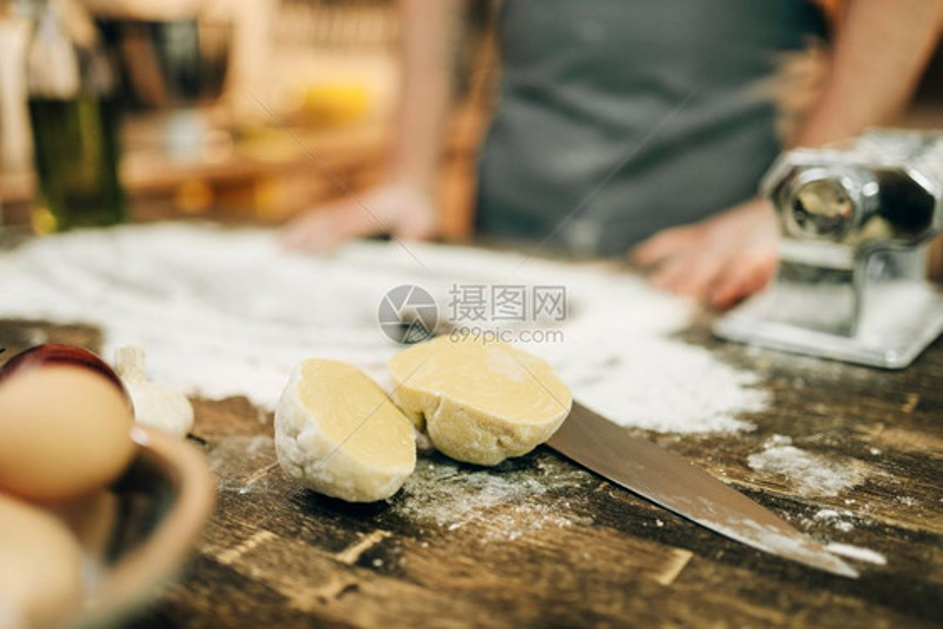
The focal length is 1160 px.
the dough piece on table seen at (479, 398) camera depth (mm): 497
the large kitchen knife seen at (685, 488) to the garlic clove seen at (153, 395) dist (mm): 242
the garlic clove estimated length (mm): 50
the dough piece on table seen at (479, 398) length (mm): 78
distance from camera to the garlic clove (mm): 529
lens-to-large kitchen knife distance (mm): 493
